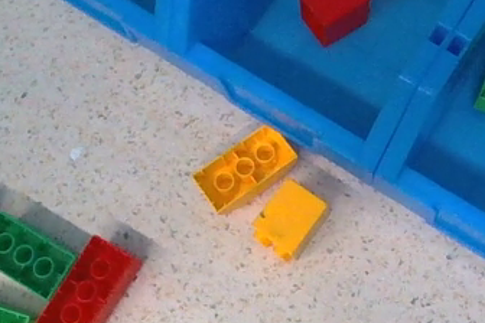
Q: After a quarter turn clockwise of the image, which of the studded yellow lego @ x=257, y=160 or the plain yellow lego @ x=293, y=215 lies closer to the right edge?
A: the studded yellow lego
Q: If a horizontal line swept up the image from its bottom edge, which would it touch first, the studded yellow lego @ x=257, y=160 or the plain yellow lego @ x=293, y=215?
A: the plain yellow lego
